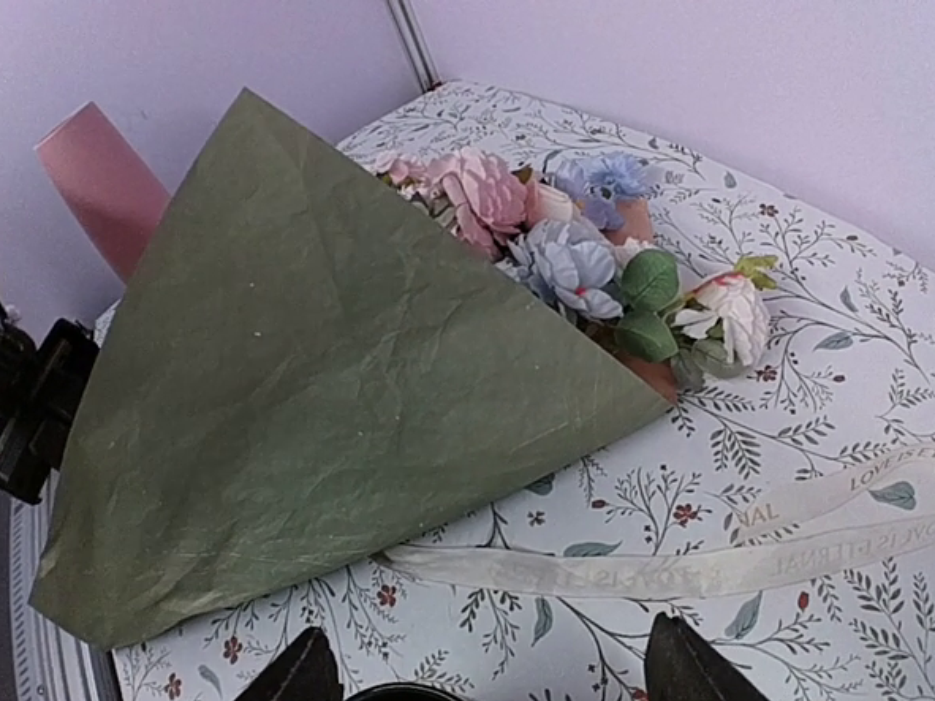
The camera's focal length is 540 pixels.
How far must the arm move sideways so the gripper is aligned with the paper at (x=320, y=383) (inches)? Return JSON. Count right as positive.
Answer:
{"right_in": -3.0}
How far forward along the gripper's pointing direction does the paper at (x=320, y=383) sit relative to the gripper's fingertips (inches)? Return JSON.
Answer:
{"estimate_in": 6.0}
